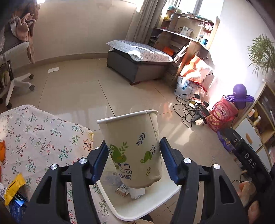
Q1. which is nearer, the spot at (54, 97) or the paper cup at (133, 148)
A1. paper cup at (133, 148)

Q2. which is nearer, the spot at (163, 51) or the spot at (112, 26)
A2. spot at (112, 26)

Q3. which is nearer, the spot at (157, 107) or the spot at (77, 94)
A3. spot at (77, 94)

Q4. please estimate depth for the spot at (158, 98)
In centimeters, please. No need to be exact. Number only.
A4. 102

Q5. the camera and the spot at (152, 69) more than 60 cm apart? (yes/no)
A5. Yes

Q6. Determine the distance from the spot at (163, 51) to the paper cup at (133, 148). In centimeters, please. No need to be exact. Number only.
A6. 176

